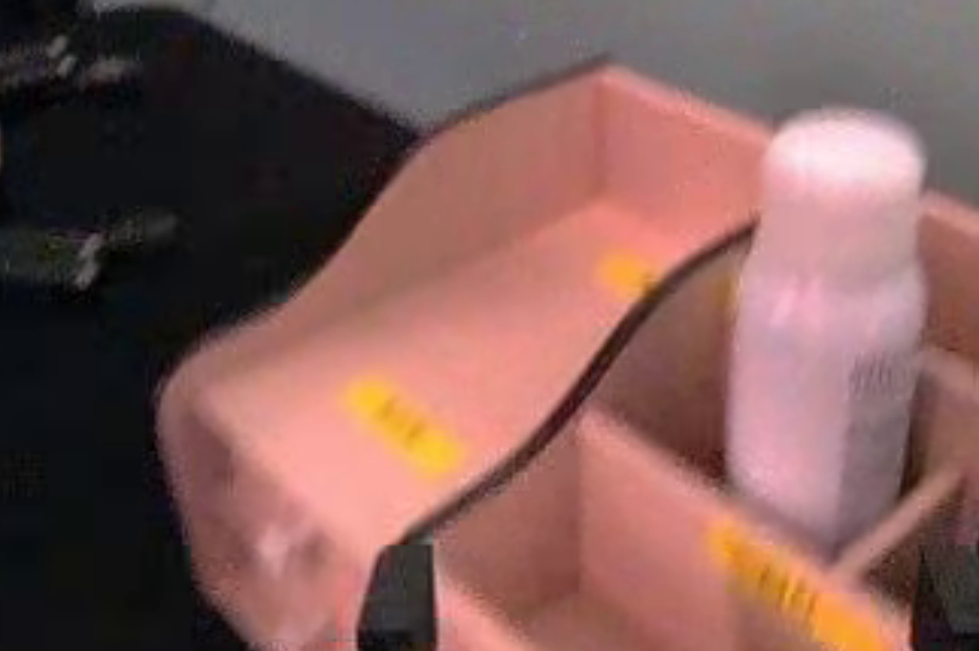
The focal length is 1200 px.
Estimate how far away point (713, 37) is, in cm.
52.0
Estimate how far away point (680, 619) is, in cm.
31.1
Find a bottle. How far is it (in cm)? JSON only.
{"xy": [831, 280], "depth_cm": 26.0}
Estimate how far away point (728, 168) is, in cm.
40.3
